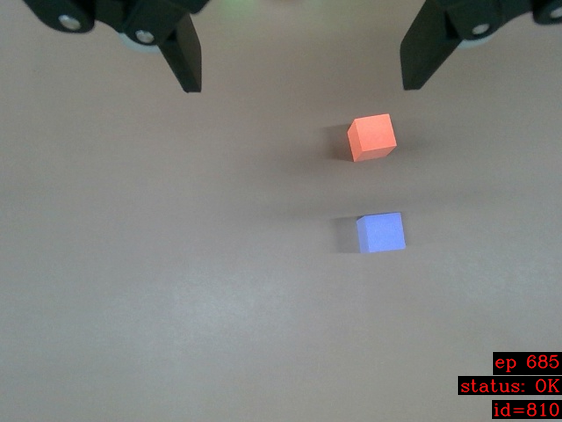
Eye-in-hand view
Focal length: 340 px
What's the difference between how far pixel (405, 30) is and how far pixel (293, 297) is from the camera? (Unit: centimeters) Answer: 10.0cm.
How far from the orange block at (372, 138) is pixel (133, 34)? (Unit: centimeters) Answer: 52.4cm.
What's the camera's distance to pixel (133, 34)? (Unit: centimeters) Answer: 10.1cm.
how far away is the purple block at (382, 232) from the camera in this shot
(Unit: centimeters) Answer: 54.8cm.
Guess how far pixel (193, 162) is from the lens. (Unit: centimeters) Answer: 63.0cm.
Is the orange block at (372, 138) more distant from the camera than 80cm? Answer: No.
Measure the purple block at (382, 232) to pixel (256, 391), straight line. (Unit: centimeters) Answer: 33.3cm.
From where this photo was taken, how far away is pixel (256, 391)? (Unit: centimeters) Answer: 56.1cm.
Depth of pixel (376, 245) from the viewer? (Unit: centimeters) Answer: 54.4cm.
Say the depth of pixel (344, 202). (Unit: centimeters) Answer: 62.2cm.
